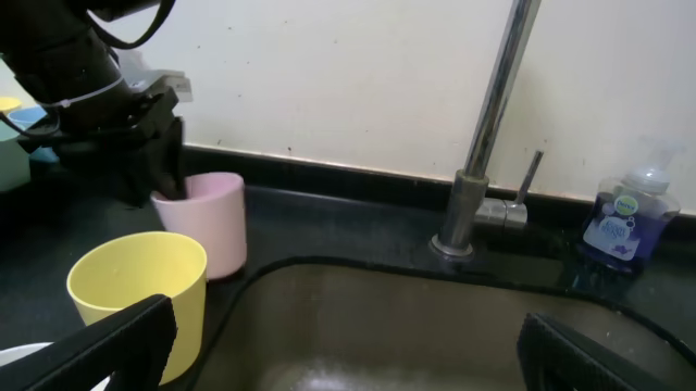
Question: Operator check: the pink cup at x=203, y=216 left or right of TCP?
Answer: Confirmed: left.

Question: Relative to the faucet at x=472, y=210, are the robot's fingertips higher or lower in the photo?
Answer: The robot's fingertips are lower in the photo.

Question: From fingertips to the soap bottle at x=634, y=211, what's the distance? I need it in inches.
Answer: It measures 14.6 inches.

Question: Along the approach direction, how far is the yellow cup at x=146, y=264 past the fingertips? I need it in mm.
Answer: Approximately 99 millimeters.

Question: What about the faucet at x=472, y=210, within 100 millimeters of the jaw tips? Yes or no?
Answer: no

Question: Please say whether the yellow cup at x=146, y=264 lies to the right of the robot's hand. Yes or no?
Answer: no

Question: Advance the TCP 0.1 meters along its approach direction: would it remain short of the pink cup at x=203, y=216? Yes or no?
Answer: yes

